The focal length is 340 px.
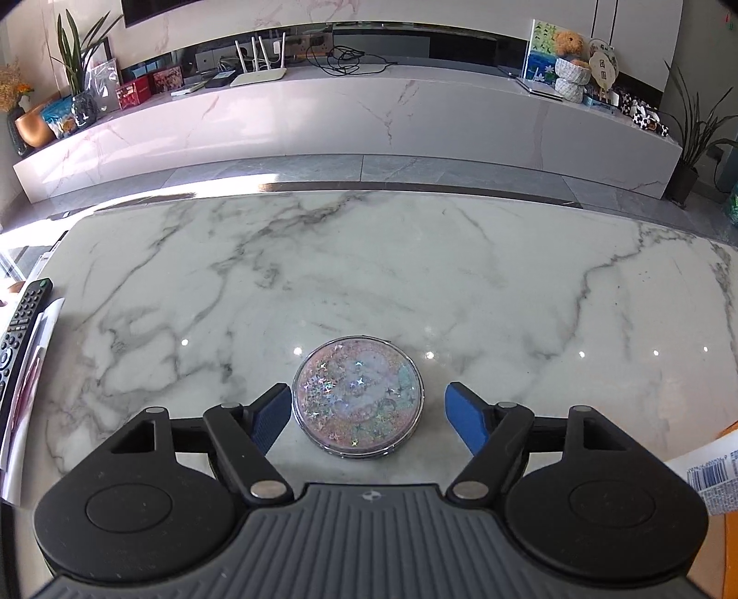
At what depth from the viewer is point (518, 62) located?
109.9 cm

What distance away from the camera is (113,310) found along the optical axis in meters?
0.220

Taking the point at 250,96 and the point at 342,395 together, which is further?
the point at 250,96

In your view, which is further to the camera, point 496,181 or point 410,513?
point 496,181

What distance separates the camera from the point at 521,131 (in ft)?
3.353

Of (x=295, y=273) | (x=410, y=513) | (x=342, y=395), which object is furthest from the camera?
(x=295, y=273)

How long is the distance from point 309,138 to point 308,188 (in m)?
0.242

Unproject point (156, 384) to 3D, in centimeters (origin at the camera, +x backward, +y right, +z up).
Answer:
(-18.4, -13.5, -4.8)

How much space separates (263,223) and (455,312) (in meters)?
0.175

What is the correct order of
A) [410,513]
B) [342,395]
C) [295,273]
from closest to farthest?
[410,513] < [342,395] < [295,273]

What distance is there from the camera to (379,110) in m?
1.015

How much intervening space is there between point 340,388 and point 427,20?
140.8 cm

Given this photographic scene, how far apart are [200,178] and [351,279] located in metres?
1.155

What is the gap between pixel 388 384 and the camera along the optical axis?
17.6 centimetres

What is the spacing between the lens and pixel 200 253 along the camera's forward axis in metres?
0.257

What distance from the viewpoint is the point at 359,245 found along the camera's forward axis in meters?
0.260

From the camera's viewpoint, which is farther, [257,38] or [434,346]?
[257,38]

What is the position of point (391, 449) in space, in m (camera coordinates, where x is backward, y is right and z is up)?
(-0.161, 0.010, -0.070)

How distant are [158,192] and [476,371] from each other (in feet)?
4.285

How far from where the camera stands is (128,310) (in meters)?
0.220

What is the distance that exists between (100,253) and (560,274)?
422 mm

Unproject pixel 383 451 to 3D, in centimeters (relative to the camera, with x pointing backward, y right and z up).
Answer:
(-15.8, 0.6, -6.9)

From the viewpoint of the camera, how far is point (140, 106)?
100.7cm
